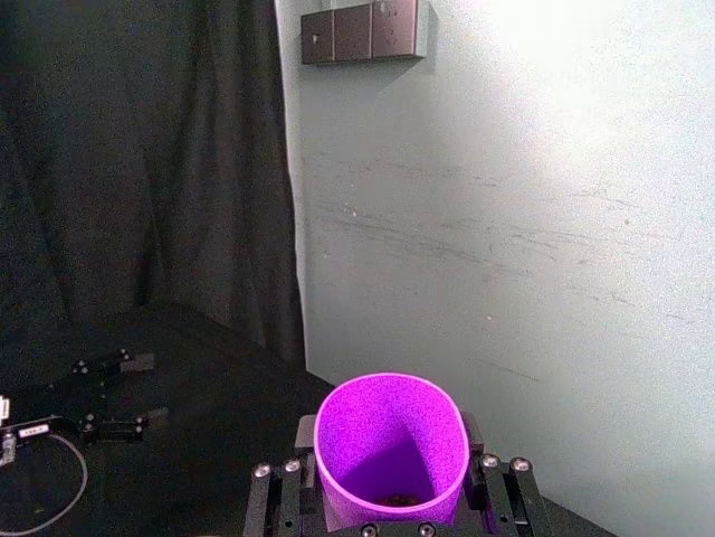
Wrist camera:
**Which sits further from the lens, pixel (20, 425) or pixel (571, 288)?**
pixel (571, 288)

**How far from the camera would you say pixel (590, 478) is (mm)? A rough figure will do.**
735 mm

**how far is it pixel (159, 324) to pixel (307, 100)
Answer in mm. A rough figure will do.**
543 mm

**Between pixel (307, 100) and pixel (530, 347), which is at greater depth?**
pixel (307, 100)

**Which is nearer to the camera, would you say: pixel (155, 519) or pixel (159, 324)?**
pixel (155, 519)

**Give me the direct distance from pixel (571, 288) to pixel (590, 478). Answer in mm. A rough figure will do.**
335 mm

